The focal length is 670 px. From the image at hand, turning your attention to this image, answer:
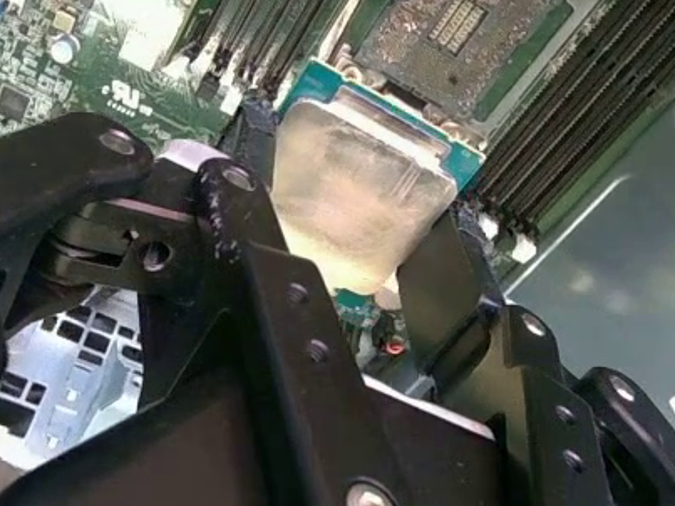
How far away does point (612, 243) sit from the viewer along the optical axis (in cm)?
26.0

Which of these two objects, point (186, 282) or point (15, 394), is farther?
point (15, 394)

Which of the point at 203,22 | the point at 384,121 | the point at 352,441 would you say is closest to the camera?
the point at 352,441

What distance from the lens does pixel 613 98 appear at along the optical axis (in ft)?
0.833

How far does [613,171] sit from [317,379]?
23.4 centimetres

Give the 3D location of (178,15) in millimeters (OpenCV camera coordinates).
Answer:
(-57, -86, 235)

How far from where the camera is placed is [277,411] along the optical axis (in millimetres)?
70

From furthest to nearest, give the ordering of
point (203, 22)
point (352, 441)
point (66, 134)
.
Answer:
1. point (203, 22)
2. point (66, 134)
3. point (352, 441)

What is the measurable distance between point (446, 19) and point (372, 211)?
0.117 meters

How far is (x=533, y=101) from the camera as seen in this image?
0.257 meters

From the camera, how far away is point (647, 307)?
0.232 m

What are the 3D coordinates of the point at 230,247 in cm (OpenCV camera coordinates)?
(-1.5, -0.1, 9.3)

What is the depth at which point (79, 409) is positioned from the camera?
28.1 cm

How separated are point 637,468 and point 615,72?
185mm

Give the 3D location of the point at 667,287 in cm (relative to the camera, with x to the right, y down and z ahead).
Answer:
(11.1, 1.1, 22.8)

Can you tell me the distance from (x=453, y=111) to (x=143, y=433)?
0.212 m

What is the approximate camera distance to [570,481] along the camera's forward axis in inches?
3.26

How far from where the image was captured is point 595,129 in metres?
0.264

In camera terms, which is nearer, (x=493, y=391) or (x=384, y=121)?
(x=493, y=391)

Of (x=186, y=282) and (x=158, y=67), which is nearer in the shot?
(x=186, y=282)

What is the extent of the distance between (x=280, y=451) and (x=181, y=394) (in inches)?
0.56

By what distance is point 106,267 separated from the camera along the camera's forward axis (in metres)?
0.100

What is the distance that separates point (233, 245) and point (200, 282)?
0.048 ft
